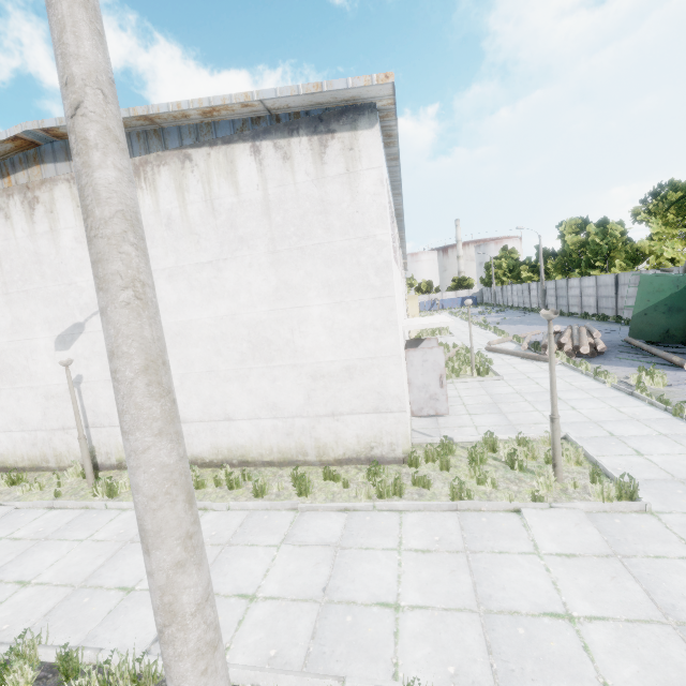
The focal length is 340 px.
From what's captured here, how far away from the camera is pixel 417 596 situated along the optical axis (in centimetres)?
451

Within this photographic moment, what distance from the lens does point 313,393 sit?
8.29m

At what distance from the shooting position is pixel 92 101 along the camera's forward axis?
7.88ft

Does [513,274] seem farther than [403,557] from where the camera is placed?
Yes

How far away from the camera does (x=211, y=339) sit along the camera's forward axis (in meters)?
8.60

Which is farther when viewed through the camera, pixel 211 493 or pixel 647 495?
pixel 211 493

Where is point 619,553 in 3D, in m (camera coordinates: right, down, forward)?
(3.87, 2.96, 4.81)

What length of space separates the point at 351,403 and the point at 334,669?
16.1ft

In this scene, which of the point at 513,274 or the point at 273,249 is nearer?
the point at 273,249

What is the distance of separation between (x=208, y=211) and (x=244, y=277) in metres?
1.77

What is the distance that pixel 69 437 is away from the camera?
9.88 metres

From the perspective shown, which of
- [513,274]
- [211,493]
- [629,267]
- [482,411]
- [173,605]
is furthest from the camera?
[513,274]

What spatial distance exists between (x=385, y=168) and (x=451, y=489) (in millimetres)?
7677

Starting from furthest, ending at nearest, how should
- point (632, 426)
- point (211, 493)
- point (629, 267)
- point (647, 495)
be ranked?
point (629, 267), point (632, 426), point (211, 493), point (647, 495)

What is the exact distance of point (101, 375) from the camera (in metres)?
9.38

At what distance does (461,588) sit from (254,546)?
11.0 ft

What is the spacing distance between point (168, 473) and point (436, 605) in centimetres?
382

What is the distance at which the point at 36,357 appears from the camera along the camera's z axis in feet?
31.9

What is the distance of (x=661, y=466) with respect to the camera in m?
6.77

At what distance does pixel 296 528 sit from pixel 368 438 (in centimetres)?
271

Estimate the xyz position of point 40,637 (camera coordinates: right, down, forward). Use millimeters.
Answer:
(-3793, 3686, 4297)

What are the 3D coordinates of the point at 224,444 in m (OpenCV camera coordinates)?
(-3.09, 2.64, 8.94)

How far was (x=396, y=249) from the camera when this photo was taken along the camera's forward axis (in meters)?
14.2
